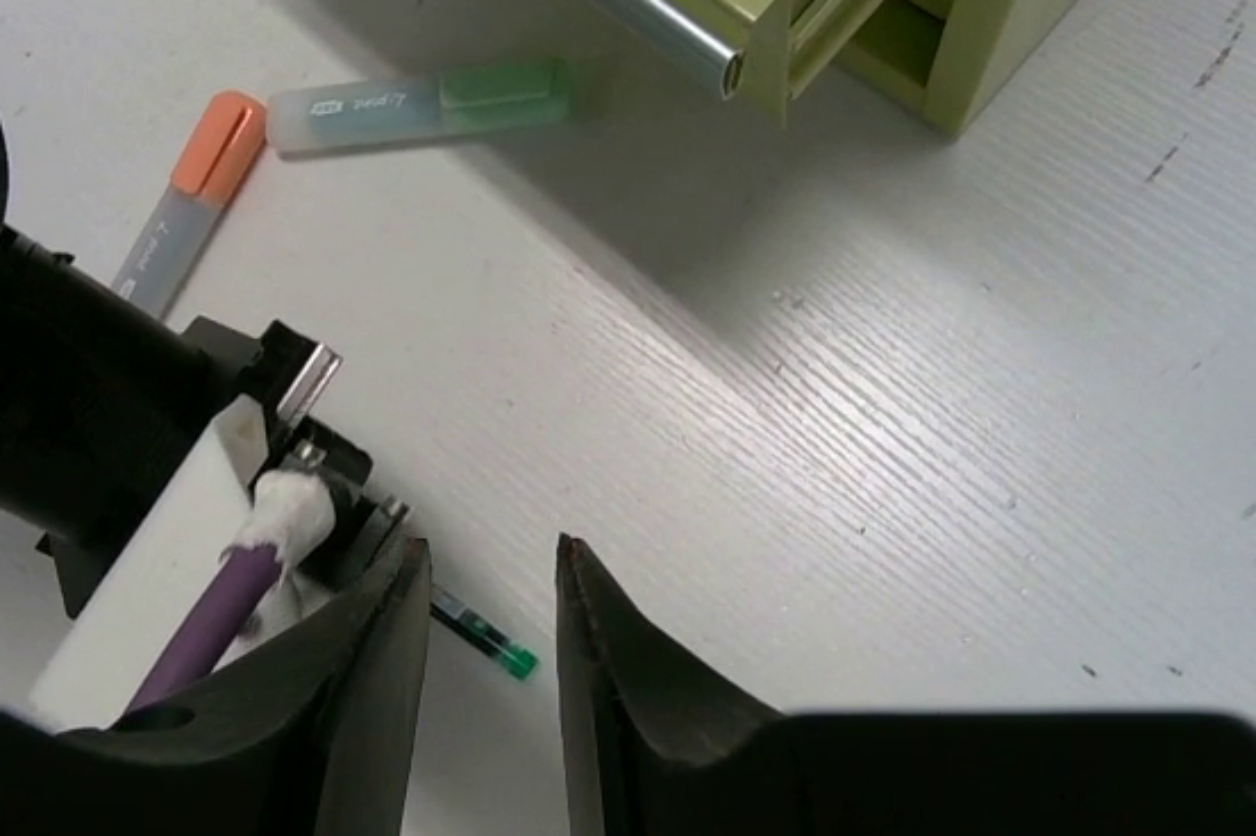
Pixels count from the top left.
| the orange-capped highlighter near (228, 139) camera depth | 340 millimeters |
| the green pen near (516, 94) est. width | 21 millimeters |
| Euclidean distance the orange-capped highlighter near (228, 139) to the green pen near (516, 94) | 115 millimeters |
